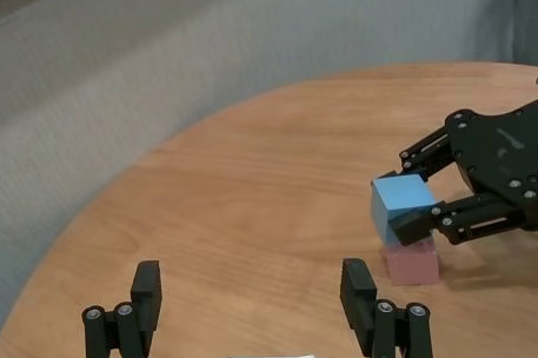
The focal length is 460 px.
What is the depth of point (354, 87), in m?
0.538
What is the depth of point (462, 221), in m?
0.249
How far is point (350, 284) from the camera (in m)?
0.158
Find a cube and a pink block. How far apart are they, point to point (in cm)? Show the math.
Cube: at (396, 194), depth: about 28.2 cm
Pink block: at (413, 265), depth: about 29.6 cm
Gap in the image plane: about 5.0 cm
Depth gap = 29.6 - 28.2 = 1.4 cm
Straight-line distance = sqrt(gap in the image plane^2 + depth gap^2) = sqrt(5.0^2 + 1.4^2) = 5.2 cm
